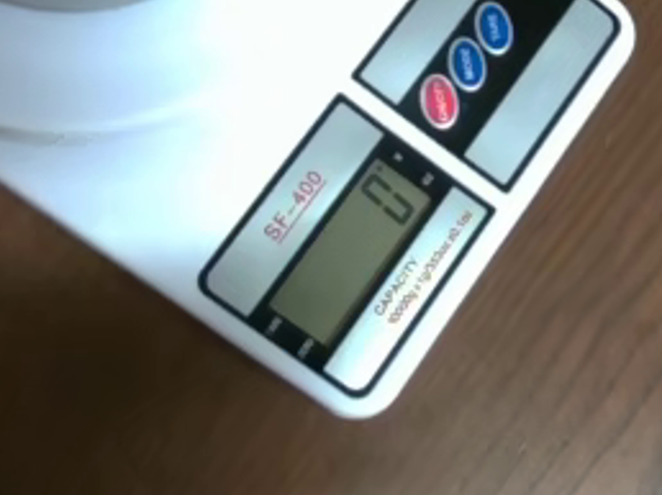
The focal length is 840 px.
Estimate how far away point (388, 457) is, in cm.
24.3
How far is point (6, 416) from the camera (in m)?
0.232
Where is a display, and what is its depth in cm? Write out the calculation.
Pixel: (381, 211)
Opposite edges: (298, 325), (406, 178)
Size in pixels = √((406 - 298)² + (325 - 178)²) = 182 px
Actual size ≈ 5.1 cm
Depth = focal length × actual size / size in pixels = 840 × 5.1 / 182 = 23.5 cm
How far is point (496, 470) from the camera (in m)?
0.246
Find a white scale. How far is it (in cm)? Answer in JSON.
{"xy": [288, 132], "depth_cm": 23.1}
